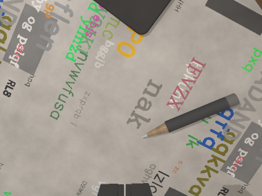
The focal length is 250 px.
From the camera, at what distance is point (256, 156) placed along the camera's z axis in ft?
1.24

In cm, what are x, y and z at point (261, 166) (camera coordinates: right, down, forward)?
(19.3, 10.1, 38.2)

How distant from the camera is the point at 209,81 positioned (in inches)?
13.96

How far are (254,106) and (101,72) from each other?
222 mm

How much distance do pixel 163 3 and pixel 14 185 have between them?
0.35m

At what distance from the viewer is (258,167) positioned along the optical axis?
1.254ft

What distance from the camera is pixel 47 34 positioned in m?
0.35

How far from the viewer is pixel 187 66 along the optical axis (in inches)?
13.82

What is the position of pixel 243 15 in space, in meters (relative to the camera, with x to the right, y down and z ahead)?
(0.148, -0.109, 0.332)

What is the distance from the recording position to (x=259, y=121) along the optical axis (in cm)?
36.5

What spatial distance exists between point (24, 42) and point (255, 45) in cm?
31.5

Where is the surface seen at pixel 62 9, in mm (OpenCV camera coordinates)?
(-93, -120, 339)

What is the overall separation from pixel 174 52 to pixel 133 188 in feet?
0.89

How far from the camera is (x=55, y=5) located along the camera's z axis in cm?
33.8

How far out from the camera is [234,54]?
1.130 feet

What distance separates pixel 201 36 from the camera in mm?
341
